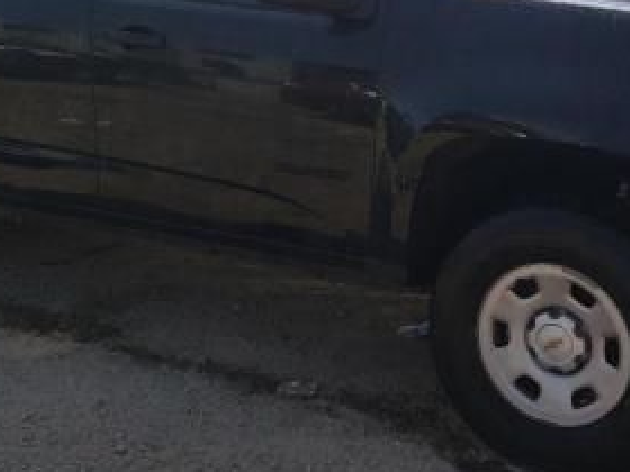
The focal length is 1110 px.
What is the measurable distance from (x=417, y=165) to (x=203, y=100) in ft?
2.73

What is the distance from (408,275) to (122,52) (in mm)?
1307

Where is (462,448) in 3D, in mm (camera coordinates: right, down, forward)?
(461, 661, 3510)

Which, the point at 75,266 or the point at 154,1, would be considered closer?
the point at 154,1

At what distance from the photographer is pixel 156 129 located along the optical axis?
12.8 ft

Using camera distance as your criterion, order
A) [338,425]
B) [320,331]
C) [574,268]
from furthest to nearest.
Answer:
[320,331] > [338,425] > [574,268]

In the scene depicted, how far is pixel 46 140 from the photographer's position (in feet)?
13.9

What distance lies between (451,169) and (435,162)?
0.06 meters

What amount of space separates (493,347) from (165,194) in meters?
1.34

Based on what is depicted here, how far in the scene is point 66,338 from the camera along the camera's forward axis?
14.6ft

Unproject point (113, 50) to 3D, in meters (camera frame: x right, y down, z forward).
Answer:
(-0.72, -0.67, 3.94)

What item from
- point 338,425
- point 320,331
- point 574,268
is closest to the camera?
point 574,268

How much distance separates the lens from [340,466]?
11.2 feet

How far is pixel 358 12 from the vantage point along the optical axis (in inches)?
133

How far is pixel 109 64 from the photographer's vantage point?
3.96 meters

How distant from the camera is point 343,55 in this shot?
3417 mm

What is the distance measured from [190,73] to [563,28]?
1.31 metres

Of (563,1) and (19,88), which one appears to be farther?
(19,88)

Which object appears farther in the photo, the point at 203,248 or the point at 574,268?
the point at 203,248

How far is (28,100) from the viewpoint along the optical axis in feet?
13.9

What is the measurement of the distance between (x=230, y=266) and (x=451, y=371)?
6.76ft

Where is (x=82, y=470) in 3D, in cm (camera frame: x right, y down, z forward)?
(-70, 71, 341)

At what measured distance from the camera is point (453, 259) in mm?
3323
